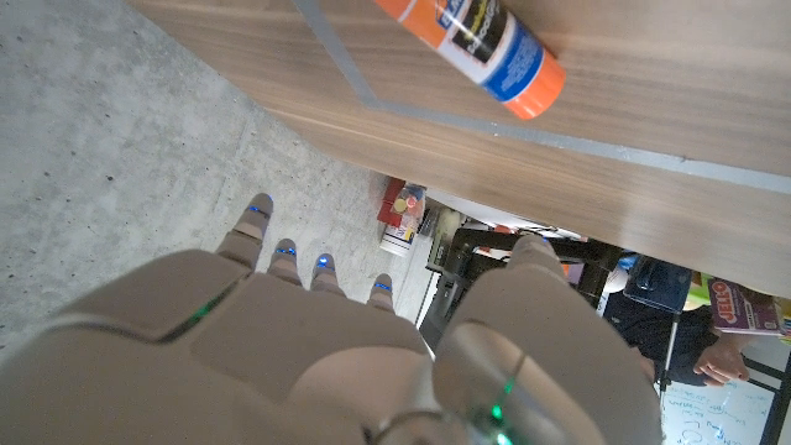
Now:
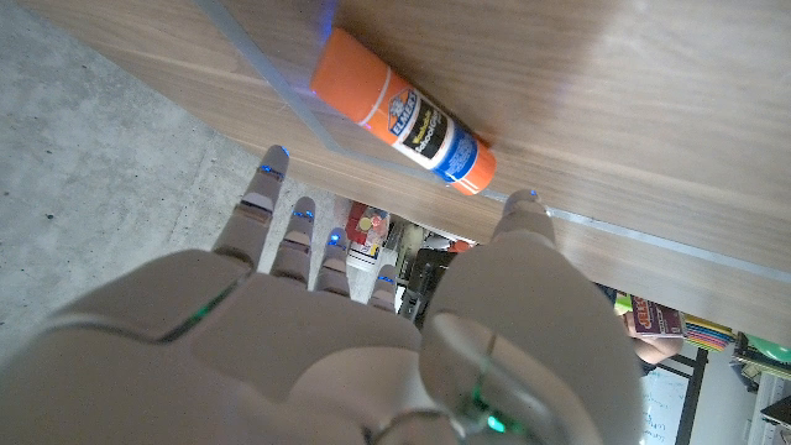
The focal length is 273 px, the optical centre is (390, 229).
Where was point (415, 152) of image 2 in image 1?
[467, 54]
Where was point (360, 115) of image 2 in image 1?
[401, 5]
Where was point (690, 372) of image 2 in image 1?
[776, 385]
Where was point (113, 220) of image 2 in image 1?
[163, 186]
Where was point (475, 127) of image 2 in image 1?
[540, 27]
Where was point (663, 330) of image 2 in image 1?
[752, 325]
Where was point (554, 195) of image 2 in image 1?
[633, 126]
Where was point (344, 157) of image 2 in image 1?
[380, 114]
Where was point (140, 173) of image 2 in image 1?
[186, 141]
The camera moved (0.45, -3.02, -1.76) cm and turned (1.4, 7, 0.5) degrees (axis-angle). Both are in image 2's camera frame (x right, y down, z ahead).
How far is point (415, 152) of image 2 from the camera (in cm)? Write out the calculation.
Match in image 1: (467, 54)
Lens distortion: small, but non-square pixels can throw off triangulation
Depth ≈ 14.0 cm
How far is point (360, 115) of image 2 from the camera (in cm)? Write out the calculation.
Match in image 1: (401, 5)
Lens distortion: small, but non-square pixels can throw off triangulation
Depth ≈ 12.5 cm
